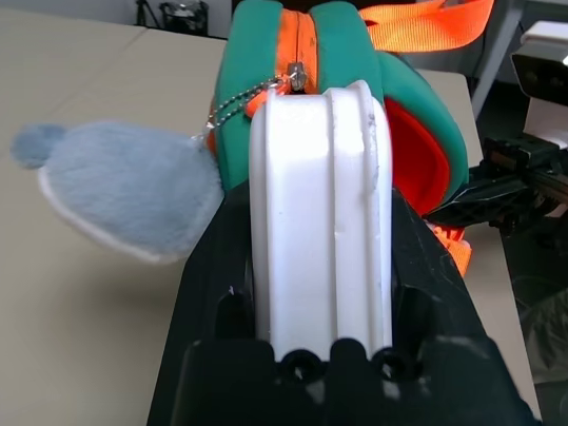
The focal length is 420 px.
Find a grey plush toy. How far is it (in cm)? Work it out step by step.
Pixel: (137, 188)
Opposite edges: (91, 236), (135, 125)
Apparent size = sqrt((135 - 91)^2 + (236 - 125)^2) = 119 px
Real size ≈ 5.7 cm
Distance = focal length * real size / apparent size = 420 * 5.7 / 119 = 20.1 cm
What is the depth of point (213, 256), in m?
0.086
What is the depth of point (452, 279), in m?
0.079
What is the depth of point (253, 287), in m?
0.086
